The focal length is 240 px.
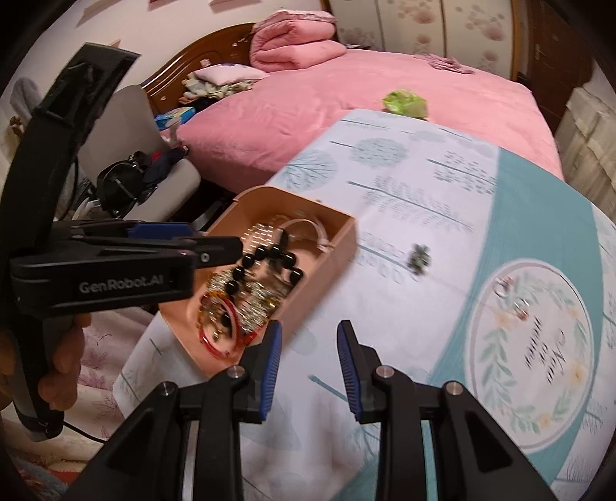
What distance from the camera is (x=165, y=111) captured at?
1130mm

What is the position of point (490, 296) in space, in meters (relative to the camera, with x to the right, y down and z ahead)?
(0.173, 0.030, 0.174)

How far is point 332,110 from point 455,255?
0.720 metres

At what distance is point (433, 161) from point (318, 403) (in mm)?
332

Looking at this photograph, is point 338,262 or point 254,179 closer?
point 338,262

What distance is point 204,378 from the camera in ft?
0.652

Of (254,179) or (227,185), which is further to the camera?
(227,185)

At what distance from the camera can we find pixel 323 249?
20.9 cm

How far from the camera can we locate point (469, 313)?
174 mm

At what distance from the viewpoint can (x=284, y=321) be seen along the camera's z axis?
178mm

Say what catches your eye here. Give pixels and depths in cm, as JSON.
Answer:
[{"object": "small dark flower-shaped clustered ornament", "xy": [420, 256], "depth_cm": 20.2}]

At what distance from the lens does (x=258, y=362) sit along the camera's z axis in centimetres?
8.3

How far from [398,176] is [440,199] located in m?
0.064

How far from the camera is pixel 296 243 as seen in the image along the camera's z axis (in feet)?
0.823

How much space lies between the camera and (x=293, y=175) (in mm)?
320

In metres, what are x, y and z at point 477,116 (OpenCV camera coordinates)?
(0.582, -0.511, 0.530)

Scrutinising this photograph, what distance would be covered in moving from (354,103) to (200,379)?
2.925 feet

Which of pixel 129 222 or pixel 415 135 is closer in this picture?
pixel 129 222
